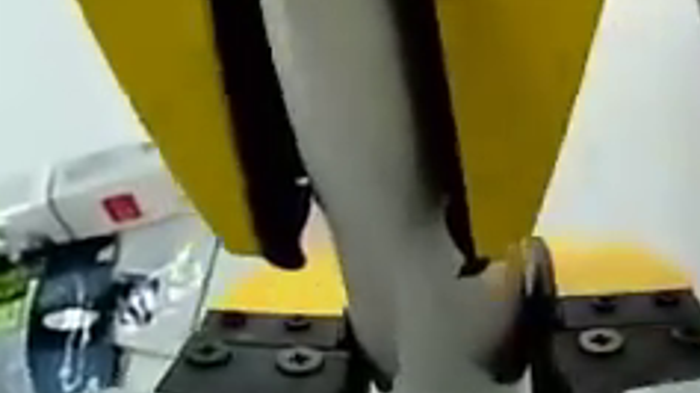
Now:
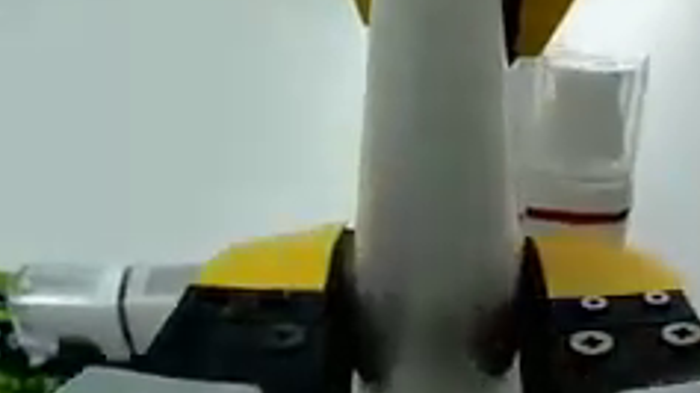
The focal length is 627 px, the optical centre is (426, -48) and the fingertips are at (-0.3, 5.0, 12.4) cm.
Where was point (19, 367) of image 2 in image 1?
[5, 267]
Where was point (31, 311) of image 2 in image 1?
out of view
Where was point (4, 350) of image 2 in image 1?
out of view
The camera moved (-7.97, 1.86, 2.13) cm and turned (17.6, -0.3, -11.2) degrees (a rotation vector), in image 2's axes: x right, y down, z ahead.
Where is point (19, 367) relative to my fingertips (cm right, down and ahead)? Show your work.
Match in image 1: (5, 267)
Lens distortion: too large to triangulate
Depth: about 14.0 cm
Right of the camera: about -13.5 cm
Down from the camera: about 13.8 cm
From the fingertips = (right, down, depth) - fingertips = (-13.5, 13.8, 14.0) - (-0.3, 5.0, 12.4) = (-13.2, 8.8, 1.6) cm
Between the fingers? no
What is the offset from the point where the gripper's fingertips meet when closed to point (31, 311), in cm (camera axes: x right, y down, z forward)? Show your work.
Match in image 1: out of view, so can't triangulate
Depth: about 14.5 cm
Right of the camera: about -12.6 cm
Down from the camera: about 11.4 cm
From the fingertips = (right, down, depth) - fingertips = (-12.6, 11.4, 14.5) - (-0.3, 5.0, 12.4) = (-12.3, 6.4, 2.1) cm
Between the fingers? no
